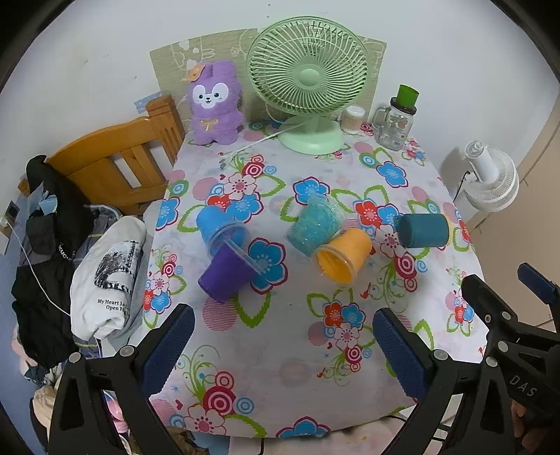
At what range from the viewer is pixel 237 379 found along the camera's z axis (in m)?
0.27

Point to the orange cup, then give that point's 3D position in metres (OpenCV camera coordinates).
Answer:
[345,254], at (0.085, 0.014, 0.281)

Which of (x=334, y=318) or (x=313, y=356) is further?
(x=334, y=318)

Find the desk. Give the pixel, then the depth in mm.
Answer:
(350, 378), 266 mm

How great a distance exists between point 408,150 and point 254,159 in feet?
1.44

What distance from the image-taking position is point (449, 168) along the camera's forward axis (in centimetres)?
71.7

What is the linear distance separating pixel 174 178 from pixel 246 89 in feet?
0.97

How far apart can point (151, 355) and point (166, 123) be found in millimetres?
596

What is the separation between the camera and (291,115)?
0.53 m

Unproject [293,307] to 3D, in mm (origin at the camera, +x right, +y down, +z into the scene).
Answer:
(18, 98, 319)

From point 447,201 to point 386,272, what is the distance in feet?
0.98

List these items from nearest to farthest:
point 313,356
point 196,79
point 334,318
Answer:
point 313,356 → point 334,318 → point 196,79

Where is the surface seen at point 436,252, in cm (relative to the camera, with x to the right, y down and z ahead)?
(31.7, 1.8, 35.6)

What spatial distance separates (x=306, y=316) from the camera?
0.31 m

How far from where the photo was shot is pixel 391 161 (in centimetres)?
47.5

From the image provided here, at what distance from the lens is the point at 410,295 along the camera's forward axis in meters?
0.32

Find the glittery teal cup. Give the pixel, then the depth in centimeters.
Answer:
(315,222), 31.7 centimeters

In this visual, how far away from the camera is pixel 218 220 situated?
314 mm

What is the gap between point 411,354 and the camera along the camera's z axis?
0.07 meters

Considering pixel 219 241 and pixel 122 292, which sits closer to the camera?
pixel 219 241
